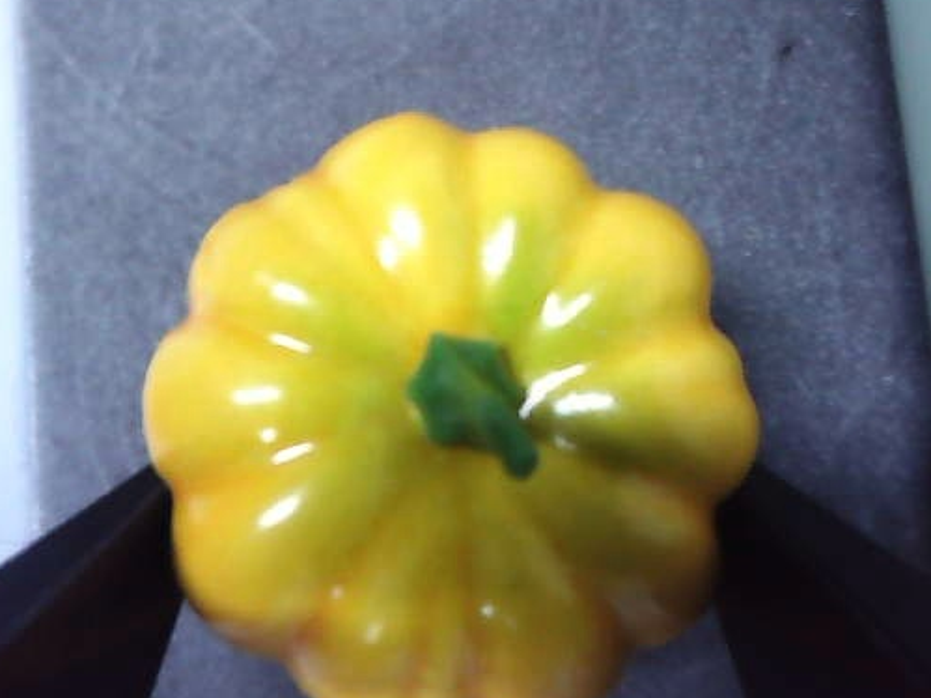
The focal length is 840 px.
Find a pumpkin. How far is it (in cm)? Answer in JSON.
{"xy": [446, 420], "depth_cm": 9.1}
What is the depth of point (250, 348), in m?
0.095
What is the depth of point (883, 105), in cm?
15.9
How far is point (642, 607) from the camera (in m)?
0.093
